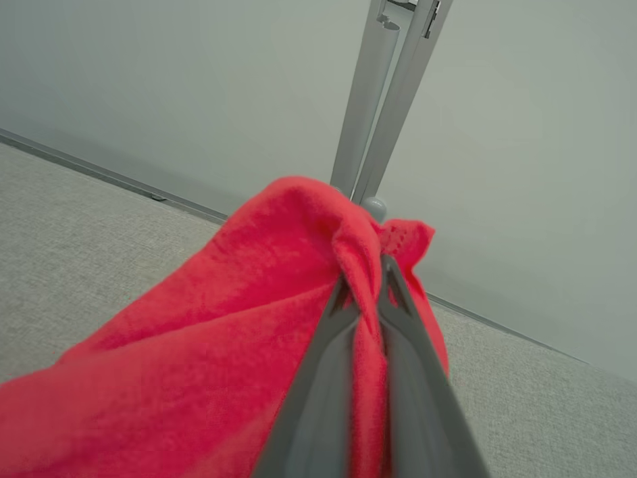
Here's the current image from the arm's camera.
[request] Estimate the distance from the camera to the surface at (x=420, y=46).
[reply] ~345 mm
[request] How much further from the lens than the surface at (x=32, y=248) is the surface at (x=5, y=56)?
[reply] ~292 mm
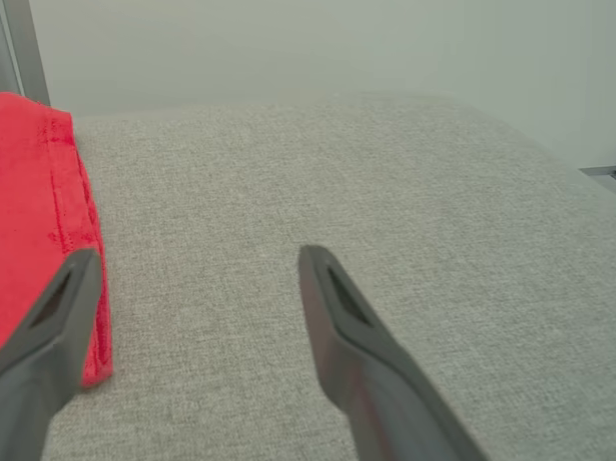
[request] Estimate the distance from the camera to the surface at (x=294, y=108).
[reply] ~395 mm
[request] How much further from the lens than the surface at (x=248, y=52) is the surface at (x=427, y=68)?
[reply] ~100 mm
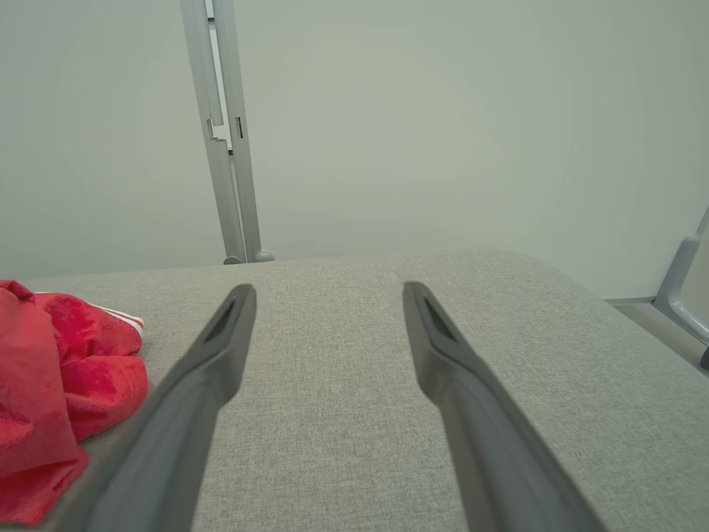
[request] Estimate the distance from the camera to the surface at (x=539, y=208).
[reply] ~776 mm
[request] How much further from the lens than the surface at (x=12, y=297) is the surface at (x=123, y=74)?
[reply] ~377 mm
